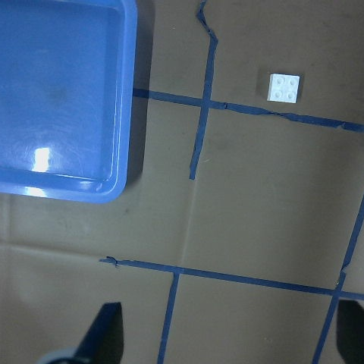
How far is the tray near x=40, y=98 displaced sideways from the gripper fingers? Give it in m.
left by 0.218 m
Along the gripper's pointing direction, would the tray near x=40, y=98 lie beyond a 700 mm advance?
no
